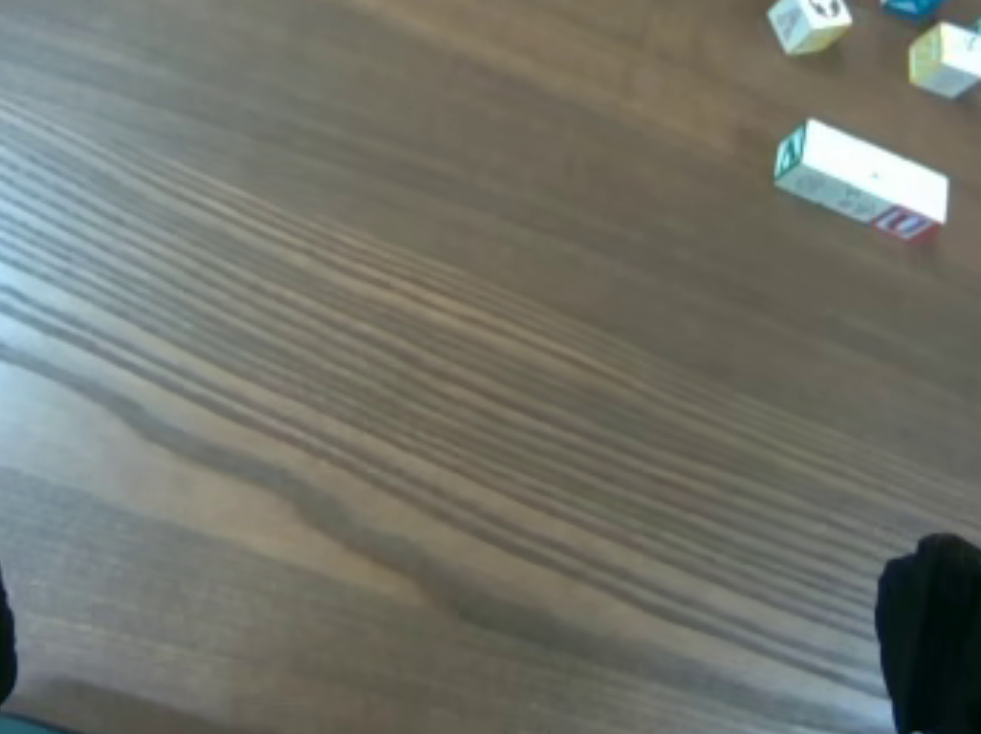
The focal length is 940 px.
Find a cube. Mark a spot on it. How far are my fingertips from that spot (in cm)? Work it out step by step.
Where the fingertips would meet: pixel (454, 587), depth ~ 9.5 cm
Cube: pixel (844, 173), depth ~ 49.4 cm
Ahead = object depth - fingertip depth = 49.4 - 9.5 = 39.9 cm
Right of the fingertips ~ 20.3 cm
Down from the fingertips ~ -7.8 cm
Distance = sqrt(ahead**2 + right**2 + down**2) = sqrt(39.9**2 + 20.3**2 + (-7.8)**2) = 45.4 cm
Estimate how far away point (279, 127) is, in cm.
45.5
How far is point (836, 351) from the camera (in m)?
0.488
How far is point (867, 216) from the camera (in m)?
0.516
